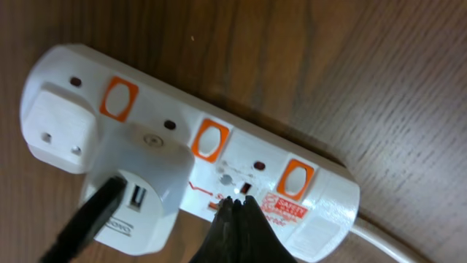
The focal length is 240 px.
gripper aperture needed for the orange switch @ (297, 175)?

1.6 cm

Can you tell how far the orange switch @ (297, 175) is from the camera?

13.4 cm

